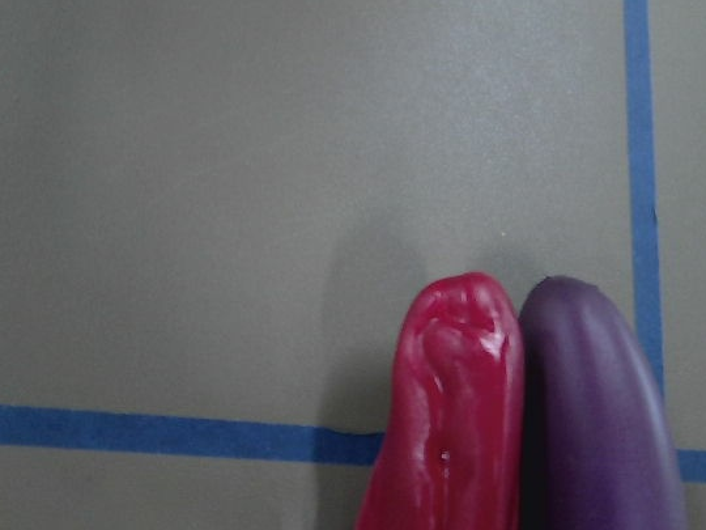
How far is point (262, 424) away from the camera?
16.8 centimetres

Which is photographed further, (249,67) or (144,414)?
(249,67)

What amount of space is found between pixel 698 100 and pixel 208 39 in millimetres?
171

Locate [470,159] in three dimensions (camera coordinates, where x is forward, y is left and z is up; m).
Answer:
(0.196, -0.038, 0.034)

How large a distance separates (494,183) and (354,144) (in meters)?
0.047

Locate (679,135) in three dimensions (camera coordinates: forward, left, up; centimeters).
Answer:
(21.2, -11.5, 4.6)

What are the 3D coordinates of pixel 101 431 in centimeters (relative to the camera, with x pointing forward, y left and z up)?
(16.1, 6.7, -4.4)

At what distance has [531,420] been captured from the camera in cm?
15.8

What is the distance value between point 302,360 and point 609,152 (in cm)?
12.5

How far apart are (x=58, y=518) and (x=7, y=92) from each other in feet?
0.385

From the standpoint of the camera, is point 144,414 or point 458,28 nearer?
point 144,414

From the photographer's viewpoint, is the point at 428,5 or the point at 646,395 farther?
the point at 428,5

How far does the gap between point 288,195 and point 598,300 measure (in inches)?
3.68

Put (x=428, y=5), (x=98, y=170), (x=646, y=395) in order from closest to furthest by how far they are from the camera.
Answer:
(x=646, y=395), (x=98, y=170), (x=428, y=5)

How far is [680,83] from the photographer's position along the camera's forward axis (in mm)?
217

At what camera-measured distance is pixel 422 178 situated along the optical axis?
0.192 metres

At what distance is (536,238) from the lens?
7.66 inches

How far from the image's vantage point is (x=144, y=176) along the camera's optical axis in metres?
0.176

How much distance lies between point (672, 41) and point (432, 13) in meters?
0.091

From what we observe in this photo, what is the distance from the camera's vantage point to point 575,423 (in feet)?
0.499

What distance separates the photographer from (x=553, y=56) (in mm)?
209

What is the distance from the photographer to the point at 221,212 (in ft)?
0.584

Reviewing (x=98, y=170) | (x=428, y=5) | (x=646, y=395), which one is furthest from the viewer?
(x=428, y=5)
